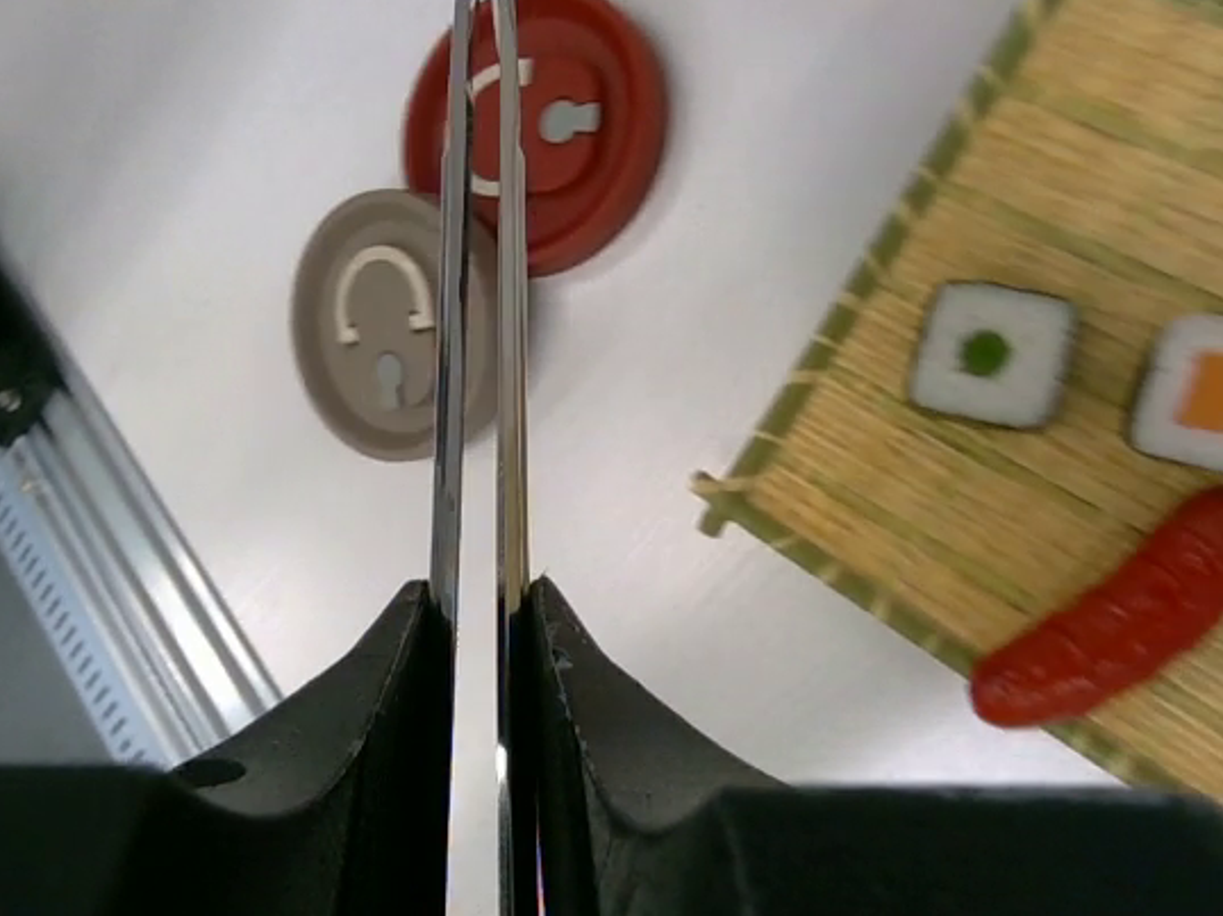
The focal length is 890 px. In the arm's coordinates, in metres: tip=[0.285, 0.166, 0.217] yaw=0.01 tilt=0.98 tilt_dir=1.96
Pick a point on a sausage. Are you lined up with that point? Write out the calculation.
Sausage: at (1165, 601)
Going straight down, the gripper lands at: (752, 534)
Gap right in the image ≈ 0.120 m
Gap up in the image ≈ -0.013 m
Image right, in the arm's axes = (cos(yaw), sin(yaw)) = (cos(0.01), sin(0.01)) = (1.000, 0.010)
Image up, in the arm's axes = (-sin(yaw), cos(yaw)) = (-0.010, 1.000)
Move = gap right × image right + gap up × image up = 0.120 × (1.000, 0.010) + (-0.013) × (-0.010, 1.000) = (0.120, -0.012) m
Goal = tip + move = (0.285, 0.166) + (0.120, -0.012) = (0.405, 0.154) m
Length of the move = √(0.120² + (-0.012)²) = 0.121 m
Lined up (within 0.02 m)? 0.121 ≥ 0.02, so no
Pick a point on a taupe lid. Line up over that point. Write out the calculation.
Taupe lid: at (367, 285)
Going straight down, the gripper lands at: (752, 534)
Gap right in the image ≈ -0.159 m
Gap up in the image ≈ 0.105 m
Image right, in the arm's axes = (cos(yaw), sin(yaw)) = (cos(0.01), sin(0.01)) = (1.000, 0.010)
Image up, in the arm's axes = (-sin(yaw), cos(yaw)) = (-0.010, 1.000)
Move = gap right × image right + gap up × image up = -0.159 × (1.000, 0.010) + 0.105 × (-0.010, 1.000) = (-0.160, 0.103) m
Goal = tip + move = (0.285, 0.166) + (-0.160, 0.103) = (0.125, 0.269) m
Length of the move = √((-0.160)² + 0.103²) = 0.190 m
Lined up already (within 0.02 m)? 0.190 ≥ 0.02, so no
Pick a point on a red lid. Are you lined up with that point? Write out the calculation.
Red lid: at (594, 89)
Going straight down, the gripper lands at: (752, 534)
Gap right in the image ≈ -0.056 m
Gap up in the image ≈ 0.172 m
Image right, in the arm's axes = (cos(yaw), sin(yaw)) = (cos(0.01), sin(0.01)) = (1.000, 0.010)
Image up, in the arm's axes = (-sin(yaw), cos(yaw)) = (-0.010, 1.000)
Move = gap right × image right + gap up × image up = -0.056 × (1.000, 0.010) + 0.172 × (-0.010, 1.000) = (-0.058, 0.171) m
Goal = tip + move = (0.285, 0.166) + (-0.058, 0.171) = (0.227, 0.337) m
Length of the move = √((-0.058)² + 0.171²) = 0.181 m
Lined up (within 0.02 m)? 0.181 ≥ 0.02, so no
